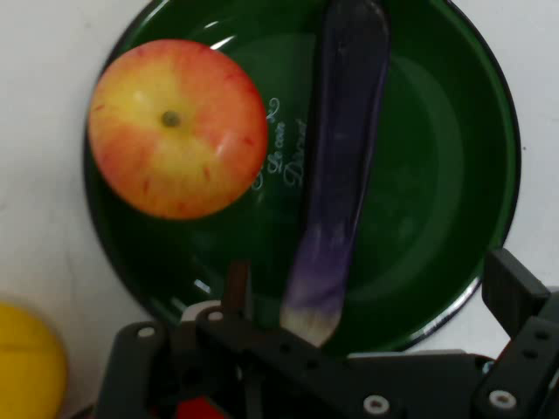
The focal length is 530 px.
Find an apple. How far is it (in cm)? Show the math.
Position in the image: (176, 128)
Opposite edges: (177, 40), (177, 218)
Size in the image = 218 - 40 = 178 px
Real size ~ 8.5 cm
Depth = focal length * real size / size in the image = 530 * 8.5 / 178 = 25.3 cm
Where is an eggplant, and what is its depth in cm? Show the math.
Position in the image: (336, 175)
Opposite edges: (308, 167), (368, 177)
Size in the image = sqrt((368 - 308)**2 + (177 - 167)**2) = 61 px
Real size ~ 3.0 cm
Depth = focal length * real size / size in the image = 530 * 3.0 / 61 = 26.1 cm
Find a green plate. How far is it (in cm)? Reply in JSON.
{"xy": [438, 218], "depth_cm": 29.5}
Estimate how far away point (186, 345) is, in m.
0.13
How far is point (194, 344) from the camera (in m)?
0.13
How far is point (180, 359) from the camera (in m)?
0.13
